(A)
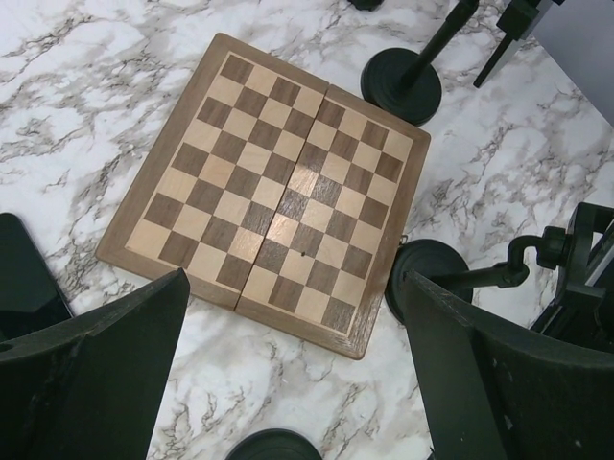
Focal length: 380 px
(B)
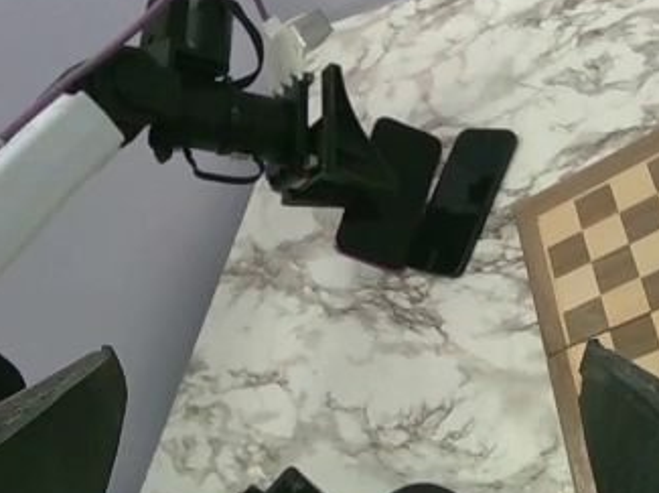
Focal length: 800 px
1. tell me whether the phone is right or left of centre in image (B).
Right.
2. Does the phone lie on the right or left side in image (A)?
Left.
